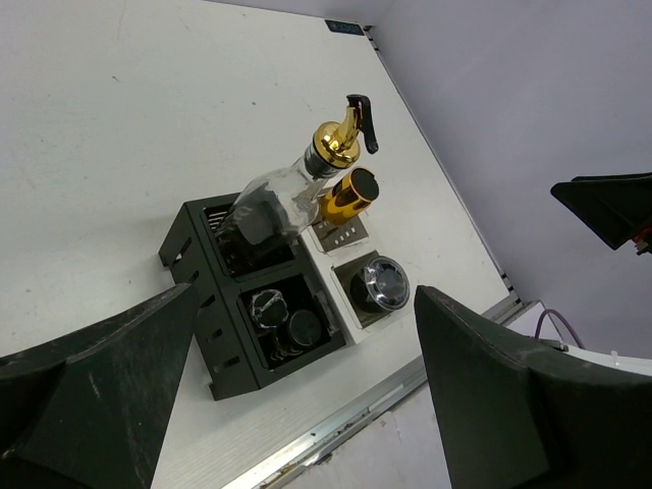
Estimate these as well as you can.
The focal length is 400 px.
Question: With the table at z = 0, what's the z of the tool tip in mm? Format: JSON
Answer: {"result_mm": 349}

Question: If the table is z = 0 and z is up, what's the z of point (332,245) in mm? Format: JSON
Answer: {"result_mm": 130}

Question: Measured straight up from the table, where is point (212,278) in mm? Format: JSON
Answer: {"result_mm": 127}

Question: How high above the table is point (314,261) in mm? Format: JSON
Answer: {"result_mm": 130}

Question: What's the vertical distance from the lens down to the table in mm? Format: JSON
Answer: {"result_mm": 474}

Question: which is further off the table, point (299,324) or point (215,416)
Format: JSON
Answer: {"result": "point (299,324)"}

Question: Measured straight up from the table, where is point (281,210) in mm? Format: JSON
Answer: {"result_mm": 220}

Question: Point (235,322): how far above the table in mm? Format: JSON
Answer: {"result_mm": 130}

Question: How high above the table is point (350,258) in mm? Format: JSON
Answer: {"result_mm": 130}

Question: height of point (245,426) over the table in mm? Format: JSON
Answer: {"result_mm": 0}

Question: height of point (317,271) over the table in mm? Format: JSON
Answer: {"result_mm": 128}

